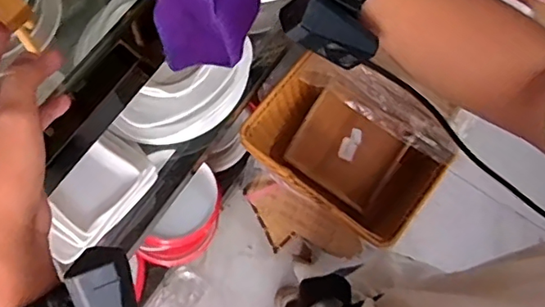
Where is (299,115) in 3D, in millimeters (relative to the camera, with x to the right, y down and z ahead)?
(51, -80, 1064)

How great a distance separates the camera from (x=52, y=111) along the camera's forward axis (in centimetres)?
36.6

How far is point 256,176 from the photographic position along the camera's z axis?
4.002 feet

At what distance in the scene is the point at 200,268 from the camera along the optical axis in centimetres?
140.0

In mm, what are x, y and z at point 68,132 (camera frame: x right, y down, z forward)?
(-210, -23, 532)

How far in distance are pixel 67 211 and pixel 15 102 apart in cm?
53.9

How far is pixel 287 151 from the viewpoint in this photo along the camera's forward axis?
1.09 meters

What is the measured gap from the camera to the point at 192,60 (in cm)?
43.8

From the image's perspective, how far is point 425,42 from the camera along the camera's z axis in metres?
0.39

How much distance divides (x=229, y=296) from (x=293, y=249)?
20.6 cm

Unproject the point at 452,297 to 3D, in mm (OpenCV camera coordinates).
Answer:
(114, 91, 360)

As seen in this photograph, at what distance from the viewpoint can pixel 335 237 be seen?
1238mm

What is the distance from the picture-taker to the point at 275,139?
108.6 cm

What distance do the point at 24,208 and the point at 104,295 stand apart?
6.7 cm

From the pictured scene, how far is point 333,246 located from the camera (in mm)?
1257

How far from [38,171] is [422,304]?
266mm
